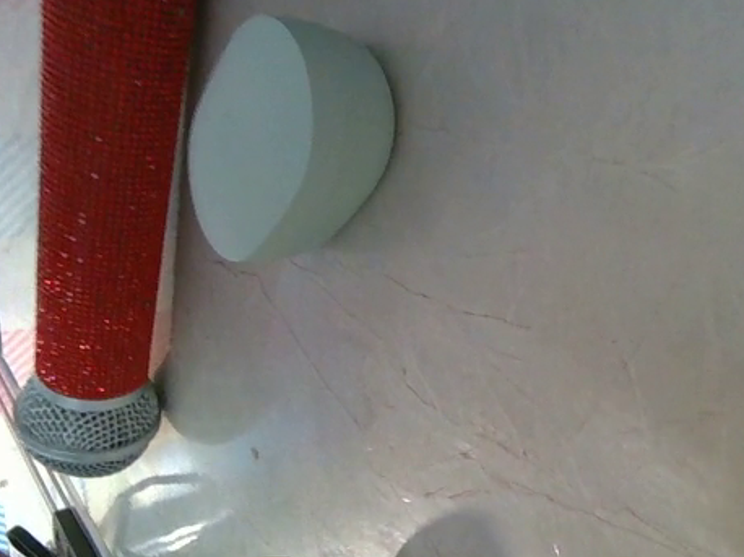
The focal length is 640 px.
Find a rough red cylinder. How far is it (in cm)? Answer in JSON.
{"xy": [116, 15], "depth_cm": 16.7}
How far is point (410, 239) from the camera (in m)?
0.141
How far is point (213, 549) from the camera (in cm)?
25.5
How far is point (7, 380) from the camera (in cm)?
51.8
